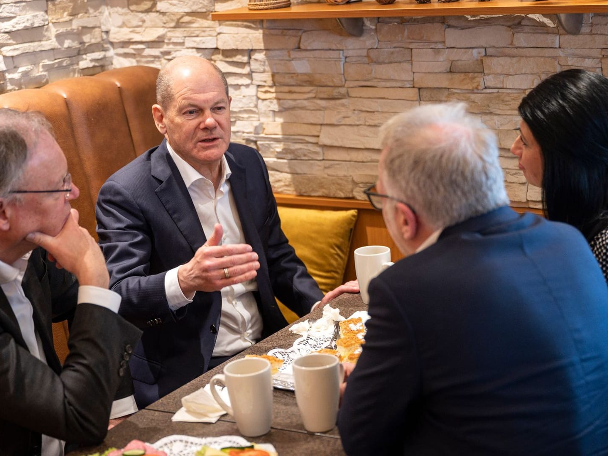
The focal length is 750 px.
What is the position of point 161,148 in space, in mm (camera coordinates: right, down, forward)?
(-469, -263, 2483)

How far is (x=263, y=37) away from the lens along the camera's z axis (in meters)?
3.48

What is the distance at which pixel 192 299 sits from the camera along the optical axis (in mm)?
2264

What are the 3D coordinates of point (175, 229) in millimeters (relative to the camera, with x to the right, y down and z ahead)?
(-407, 5, 2371)

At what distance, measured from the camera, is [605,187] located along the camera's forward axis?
1760 millimetres

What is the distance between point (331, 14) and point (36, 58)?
1366 mm

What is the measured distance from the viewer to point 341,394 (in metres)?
1.51

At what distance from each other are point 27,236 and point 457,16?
205cm

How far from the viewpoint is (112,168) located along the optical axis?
10.7ft

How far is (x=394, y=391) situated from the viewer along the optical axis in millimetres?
1241

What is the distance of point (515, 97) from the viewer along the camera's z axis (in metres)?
3.00

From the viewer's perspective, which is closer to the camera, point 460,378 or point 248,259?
point 460,378

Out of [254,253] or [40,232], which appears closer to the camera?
[40,232]

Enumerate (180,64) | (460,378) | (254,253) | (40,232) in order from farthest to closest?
1. (180,64)
2. (254,253)
3. (40,232)
4. (460,378)

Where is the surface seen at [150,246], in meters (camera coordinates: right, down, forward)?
(-0.48, 0.06, 2.37)

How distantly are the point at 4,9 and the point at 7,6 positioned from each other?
0.02 metres

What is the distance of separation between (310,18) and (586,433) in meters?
2.37

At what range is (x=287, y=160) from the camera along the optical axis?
359cm

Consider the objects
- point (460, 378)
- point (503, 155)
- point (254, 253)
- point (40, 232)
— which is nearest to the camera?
point (460, 378)

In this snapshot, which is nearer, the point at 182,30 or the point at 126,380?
the point at 126,380

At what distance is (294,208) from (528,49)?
126 cm

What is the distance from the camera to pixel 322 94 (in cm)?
341

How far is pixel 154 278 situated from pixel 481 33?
1692 mm
